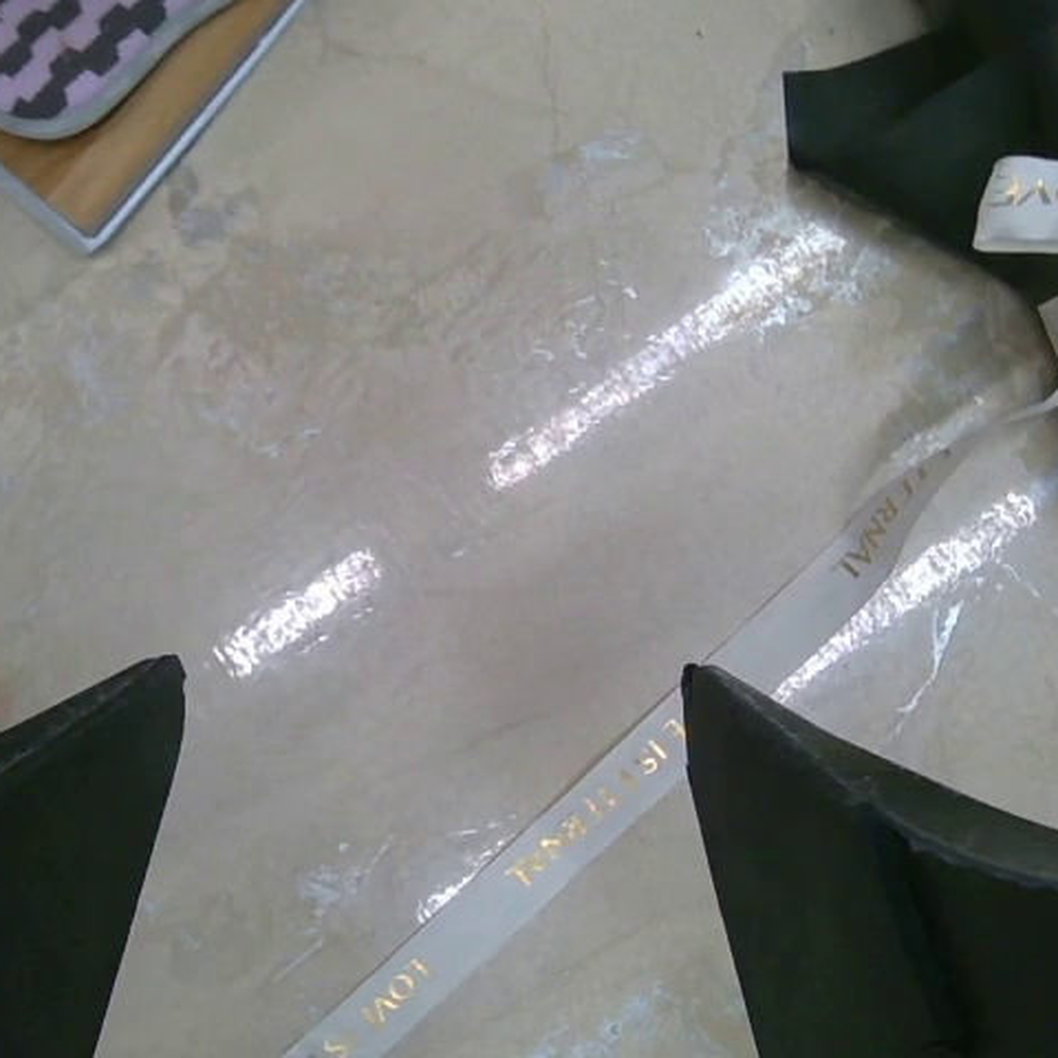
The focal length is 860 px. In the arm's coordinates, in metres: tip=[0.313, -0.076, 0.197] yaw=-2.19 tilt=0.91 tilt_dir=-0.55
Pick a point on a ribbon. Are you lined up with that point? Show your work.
Ribbon: at (1043, 208)
Where the gripper would land if lowered vertically: (491, 632)
Error right in the picture ≈ 0.170 m
Error up in the picture ≈ 0.131 m
Picture right, in the arm's axes = (cos(yaw), sin(yaw)) = (cos(-2.19), sin(-2.19)) = (-0.580, -0.814)
Picture up, in the arm's axes = (-sin(yaw), cos(yaw)) = (0.814, -0.580)
Move = error right × picture right + error up × picture up = 0.170 × (-0.580, -0.814) + 0.131 × (0.814, -0.580) = (0.008, -0.214) m
Target = tip + move = (0.313, -0.076) + (0.008, -0.214) = (0.321, -0.290) m
Distance to move = √(0.008² + (-0.214)²) = 0.214 m
Lined up (within 0.02 m)? 0.214 ≥ 0.02, so no
